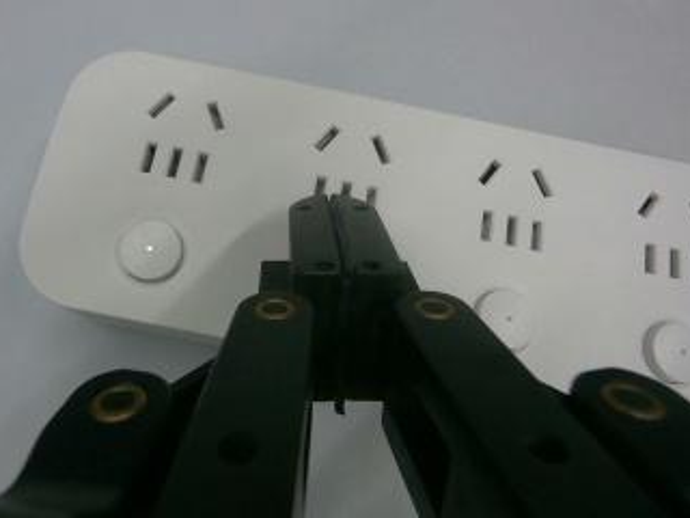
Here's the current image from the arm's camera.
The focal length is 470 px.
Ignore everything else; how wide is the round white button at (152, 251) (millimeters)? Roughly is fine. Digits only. 14
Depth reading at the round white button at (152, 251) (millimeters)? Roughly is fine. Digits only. 108
